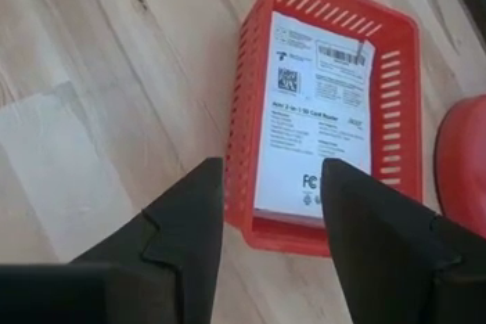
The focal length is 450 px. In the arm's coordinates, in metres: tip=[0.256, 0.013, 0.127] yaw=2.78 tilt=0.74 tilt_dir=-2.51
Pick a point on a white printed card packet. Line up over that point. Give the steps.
White printed card packet: at (320, 115)
Spot straight below the gripper: (126, 190)
Gap right in the picture ≈ 0.103 m
Gap up in the picture ≈ 0.044 m
Picture right, in the arm's axes = (cos(yaw), sin(yaw)) = (cos(2.78), sin(2.78)) = (-0.935, 0.354)
Picture up, in the arm's axes = (-sin(yaw), cos(yaw)) = (-0.354, -0.935)
Move = gap right · picture right + gap up · picture up = 0.103 · (-0.935, 0.354) + 0.044 · (-0.354, -0.935) = (-0.112, -0.005) m
Target = tip + move = (0.256, 0.013) + (-0.112, -0.005) = (0.144, 0.008) m
Distance to move = √((-0.112)² + (-0.005)²) = 0.112 m
Lined up to begin with (within 0.02 m)? 0.112 ≥ 0.02, so no
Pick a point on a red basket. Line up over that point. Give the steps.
Red basket: at (396, 123)
Spot straight below the gripper: (126, 190)
Gap right in the picture ≈ 0.156 m
Gap up in the picture ≈ 0.042 m
Picture right, in the arm's axes = (cos(yaw), sin(yaw)) = (cos(2.78), sin(2.78)) = (-0.935, 0.354)
Picture up, in the arm's axes = (-sin(yaw), cos(yaw)) = (-0.354, -0.935)
Move = gap right · picture right + gap up · picture up = 0.156 · (-0.935, 0.354) + 0.042 · (-0.354, -0.935) = (-0.161, 0.016) m
Target = tip + move = (0.256, 0.013) + (-0.161, 0.016) = (0.095, 0.029) m
Distance to move = √((-0.161)² + 0.016²) = 0.162 m
Lined up to begin with (within 0.02 m)? 0.162 ≥ 0.02, so no
